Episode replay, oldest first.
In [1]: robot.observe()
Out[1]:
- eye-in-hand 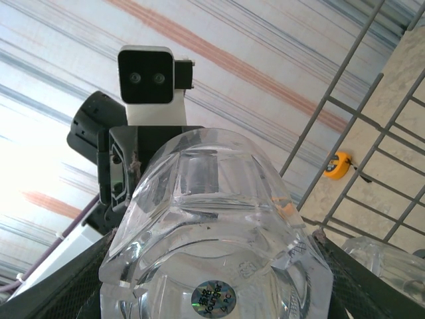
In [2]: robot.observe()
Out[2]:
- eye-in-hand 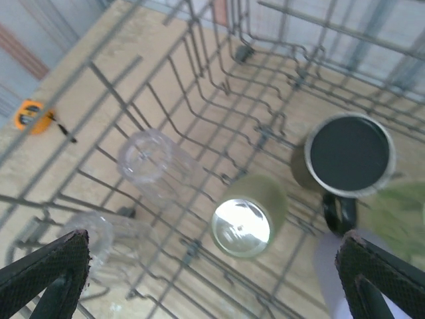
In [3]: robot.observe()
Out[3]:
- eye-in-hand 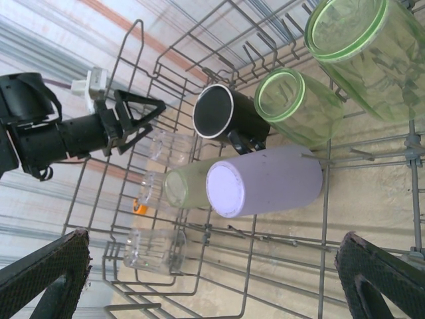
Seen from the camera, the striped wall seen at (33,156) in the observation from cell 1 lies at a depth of 25in.
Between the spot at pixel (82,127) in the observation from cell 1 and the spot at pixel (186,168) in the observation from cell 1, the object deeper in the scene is the spot at pixel (82,127) in the observation from cell 1.
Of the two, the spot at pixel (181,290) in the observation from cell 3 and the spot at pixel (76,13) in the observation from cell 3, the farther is the spot at pixel (76,13) in the observation from cell 3.
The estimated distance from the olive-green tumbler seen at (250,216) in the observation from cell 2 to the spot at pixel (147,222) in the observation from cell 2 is 8in.
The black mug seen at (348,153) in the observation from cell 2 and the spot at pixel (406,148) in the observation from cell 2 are 8in apart.
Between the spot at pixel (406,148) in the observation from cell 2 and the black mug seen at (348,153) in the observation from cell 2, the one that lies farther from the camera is the spot at pixel (406,148) in the observation from cell 2.
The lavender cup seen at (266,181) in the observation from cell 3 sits 11in from the camera.
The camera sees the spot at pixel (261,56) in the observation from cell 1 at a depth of 24in.
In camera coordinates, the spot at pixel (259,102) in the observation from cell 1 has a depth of 25in.
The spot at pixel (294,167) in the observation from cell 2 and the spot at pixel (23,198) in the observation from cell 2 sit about 11in from each other.
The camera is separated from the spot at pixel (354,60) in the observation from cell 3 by 8in.
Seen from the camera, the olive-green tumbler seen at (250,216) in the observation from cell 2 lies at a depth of 9in.
